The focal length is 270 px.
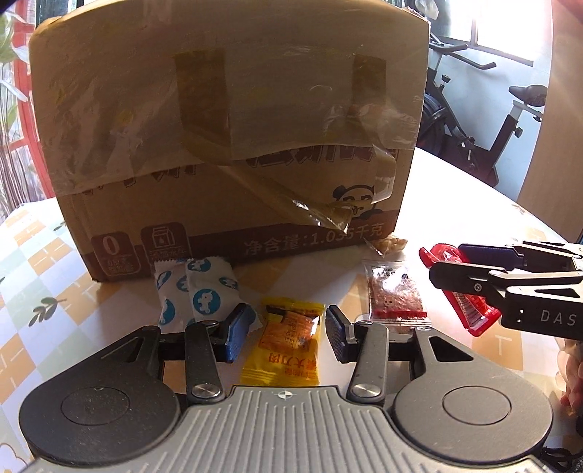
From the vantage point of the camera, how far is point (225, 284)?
17.0 cm

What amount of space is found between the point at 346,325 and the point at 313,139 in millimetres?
121

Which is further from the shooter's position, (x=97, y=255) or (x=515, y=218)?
(x=515, y=218)

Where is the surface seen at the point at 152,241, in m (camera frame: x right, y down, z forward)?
(-0.099, -0.005, 0.187)

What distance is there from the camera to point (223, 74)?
0.429 feet

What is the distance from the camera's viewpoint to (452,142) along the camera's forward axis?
3.899 feet

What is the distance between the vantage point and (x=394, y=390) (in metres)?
0.136

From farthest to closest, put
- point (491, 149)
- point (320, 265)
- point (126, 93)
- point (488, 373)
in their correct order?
point (491, 149), point (320, 265), point (126, 93), point (488, 373)

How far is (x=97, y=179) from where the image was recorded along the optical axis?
144 millimetres

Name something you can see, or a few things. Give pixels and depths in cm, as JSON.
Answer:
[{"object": "tabletop", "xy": [55, 291], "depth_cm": 18.8}, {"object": "white-and-blue packet", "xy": [199, 291], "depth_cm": 16.0}, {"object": "yellow snack packet", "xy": [288, 348], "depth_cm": 15.4}, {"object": "taped cardboard box", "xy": [233, 135], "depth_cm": 15.5}]

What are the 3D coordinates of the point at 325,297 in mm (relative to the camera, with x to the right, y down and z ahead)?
(30, 37, 204)

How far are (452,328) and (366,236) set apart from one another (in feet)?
0.375

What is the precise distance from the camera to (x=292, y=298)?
20.2cm

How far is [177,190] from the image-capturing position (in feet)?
0.553

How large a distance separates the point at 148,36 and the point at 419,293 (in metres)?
0.260

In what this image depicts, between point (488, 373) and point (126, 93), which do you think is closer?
point (488, 373)

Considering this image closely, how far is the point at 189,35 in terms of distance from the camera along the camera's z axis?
0.110 m

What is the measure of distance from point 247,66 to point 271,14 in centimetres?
3.6
